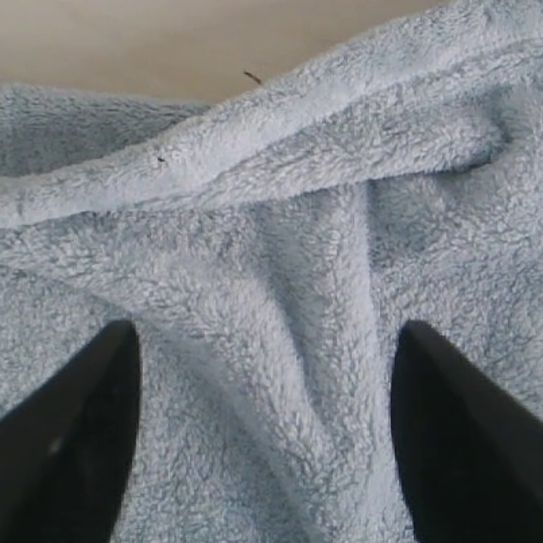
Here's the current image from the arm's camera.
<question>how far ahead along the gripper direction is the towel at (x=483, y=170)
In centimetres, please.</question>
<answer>11.0 centimetres.</answer>
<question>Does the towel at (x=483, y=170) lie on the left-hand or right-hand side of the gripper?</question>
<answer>Right.</answer>
